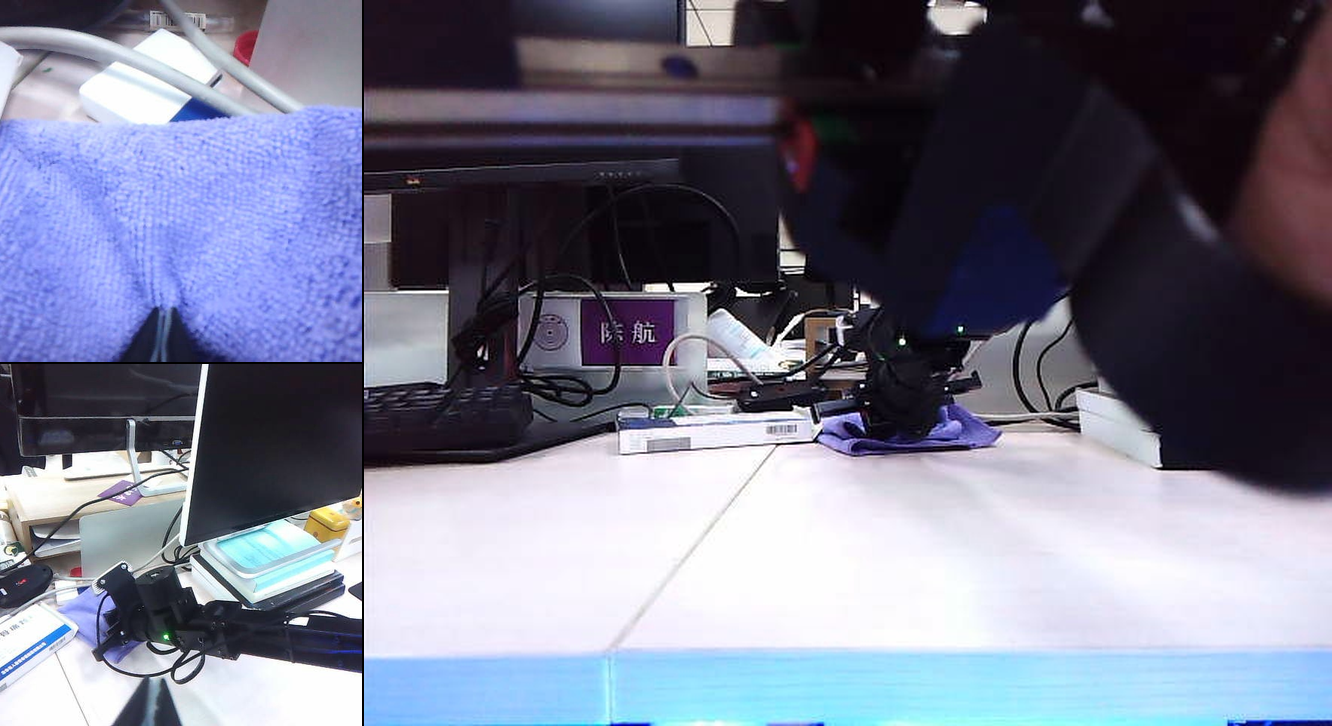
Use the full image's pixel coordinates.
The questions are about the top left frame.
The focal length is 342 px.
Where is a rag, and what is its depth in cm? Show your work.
Location: (207, 227)
Endpoints: (191, 121), (191, 332)
Size in the image = 332 - 121 = 211 px
Actual size ≈ 6.1 cm
Depth = focal length × actual size / size in the image = 342 × 6.1 / 211 = 9.9 cm
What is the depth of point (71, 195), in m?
0.109
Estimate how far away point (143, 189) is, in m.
0.103
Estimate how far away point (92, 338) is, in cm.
9.1
